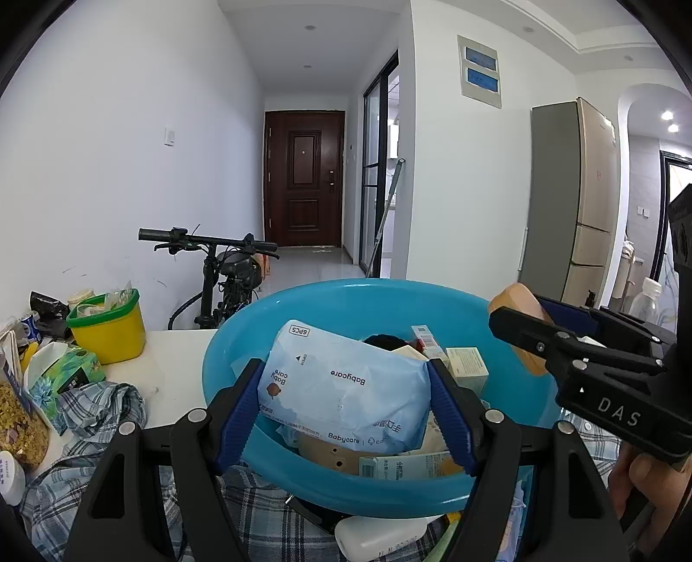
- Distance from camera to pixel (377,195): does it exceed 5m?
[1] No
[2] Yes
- [1]
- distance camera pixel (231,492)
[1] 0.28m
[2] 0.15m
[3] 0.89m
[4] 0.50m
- [2]
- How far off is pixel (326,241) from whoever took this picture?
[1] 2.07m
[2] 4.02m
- [2]
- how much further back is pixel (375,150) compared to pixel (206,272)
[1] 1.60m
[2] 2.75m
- [1]
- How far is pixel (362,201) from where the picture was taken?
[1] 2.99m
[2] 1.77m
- [1]
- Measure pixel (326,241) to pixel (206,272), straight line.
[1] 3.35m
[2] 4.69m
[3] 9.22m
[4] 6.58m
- [1]
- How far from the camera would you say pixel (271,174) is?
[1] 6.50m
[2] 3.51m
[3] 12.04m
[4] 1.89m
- [2]
